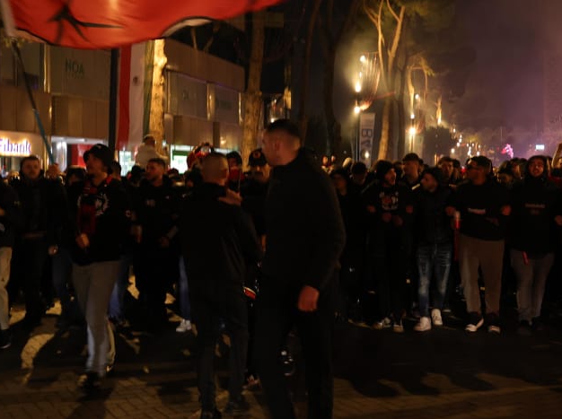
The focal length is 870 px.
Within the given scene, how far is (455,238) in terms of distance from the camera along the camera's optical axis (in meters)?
10.9

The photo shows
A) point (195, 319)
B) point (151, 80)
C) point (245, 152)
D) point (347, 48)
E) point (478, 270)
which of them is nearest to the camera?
point (195, 319)

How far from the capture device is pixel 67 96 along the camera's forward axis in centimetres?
3358

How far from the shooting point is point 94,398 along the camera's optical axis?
6.94m

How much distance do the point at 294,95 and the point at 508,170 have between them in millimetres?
40604

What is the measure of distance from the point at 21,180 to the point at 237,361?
4959 mm

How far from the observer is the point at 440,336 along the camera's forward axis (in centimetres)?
967

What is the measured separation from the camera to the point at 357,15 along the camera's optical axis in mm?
41598

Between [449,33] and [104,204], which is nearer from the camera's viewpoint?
[104,204]

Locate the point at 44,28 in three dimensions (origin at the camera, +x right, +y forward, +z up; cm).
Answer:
(-225, 835, 173)

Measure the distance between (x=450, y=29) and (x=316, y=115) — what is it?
37.3 ft

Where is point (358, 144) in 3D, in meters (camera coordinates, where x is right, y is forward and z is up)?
(3.07, 34.12, 2.59)

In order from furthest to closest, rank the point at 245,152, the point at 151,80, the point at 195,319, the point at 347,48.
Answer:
the point at 347,48, the point at 245,152, the point at 151,80, the point at 195,319

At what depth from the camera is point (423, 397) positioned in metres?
6.91

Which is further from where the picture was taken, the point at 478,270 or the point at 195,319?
the point at 478,270

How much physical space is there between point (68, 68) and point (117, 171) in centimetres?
2598

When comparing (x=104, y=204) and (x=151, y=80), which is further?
(x=151, y=80)

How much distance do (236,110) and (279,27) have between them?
5.71 metres

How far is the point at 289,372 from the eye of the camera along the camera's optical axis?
7.66 metres

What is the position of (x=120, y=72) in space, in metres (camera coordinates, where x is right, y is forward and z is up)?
(-2.07, 11.33, 1.78)

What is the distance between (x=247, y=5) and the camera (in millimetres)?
9042

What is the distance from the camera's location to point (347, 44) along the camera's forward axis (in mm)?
49984

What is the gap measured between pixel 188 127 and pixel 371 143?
42.8ft
